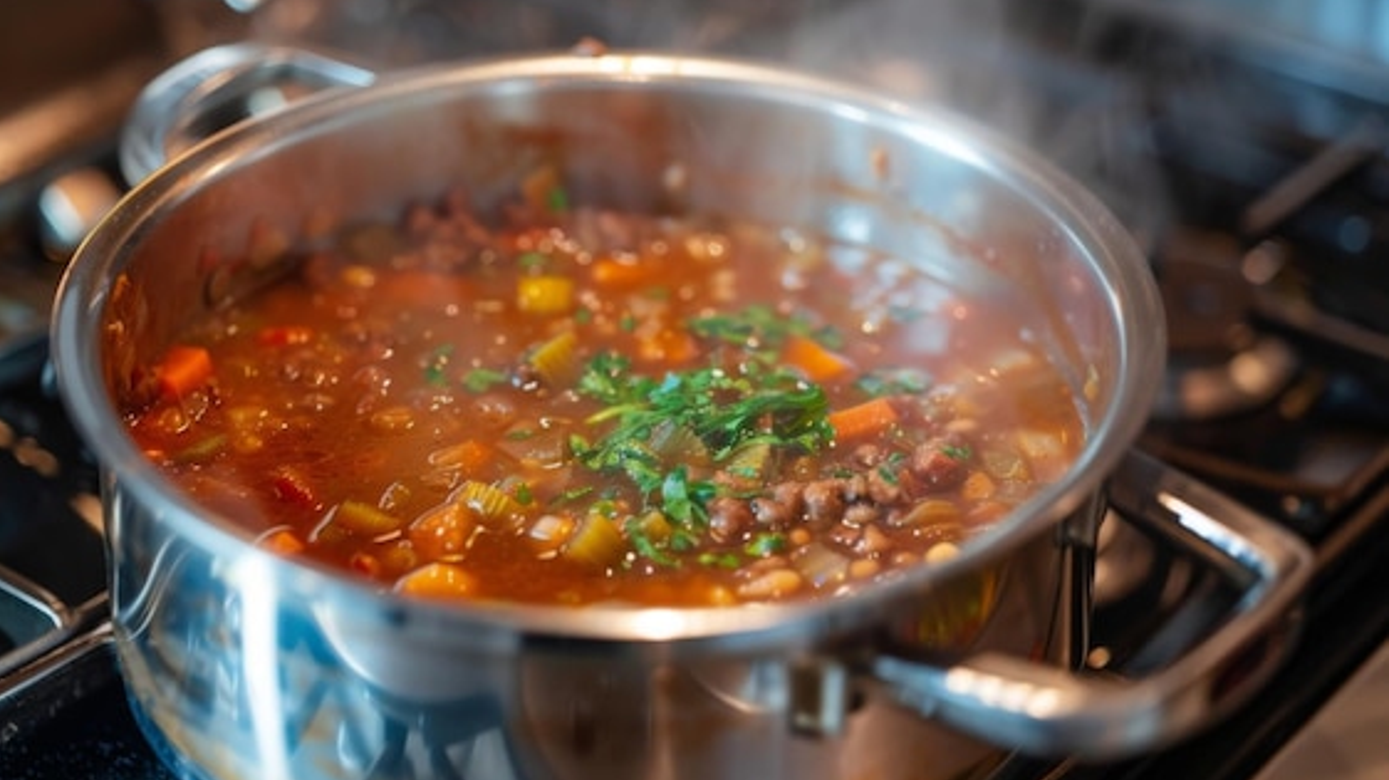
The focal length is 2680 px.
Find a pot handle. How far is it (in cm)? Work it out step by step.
Position in the image: (1162, 692)
Endpoints: (954, 726), (1306, 548)
Size in the image = √((1306 - 954)² + (726 - 548)²) = 394 px
True size ≈ 8.1 cm
Depth = focal length × true size / size in the image = 2680 × 8.1 / 394 = 55.1 cm
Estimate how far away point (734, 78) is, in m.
0.758
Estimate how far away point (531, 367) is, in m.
0.722
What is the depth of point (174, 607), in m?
0.593
